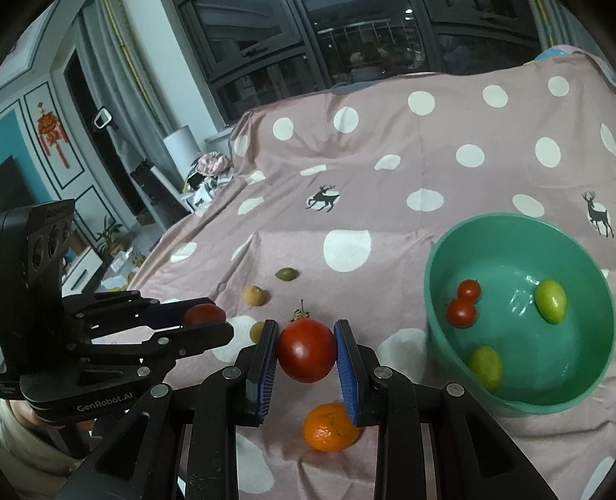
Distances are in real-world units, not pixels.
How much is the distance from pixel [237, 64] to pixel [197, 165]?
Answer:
Roughly 76.6 cm.
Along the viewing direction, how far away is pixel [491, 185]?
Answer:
Roughly 35.4 cm.
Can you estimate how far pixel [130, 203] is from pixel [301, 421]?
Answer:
Roughly 273.1 cm.
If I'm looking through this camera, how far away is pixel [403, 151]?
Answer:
Roughly 51.8 cm.
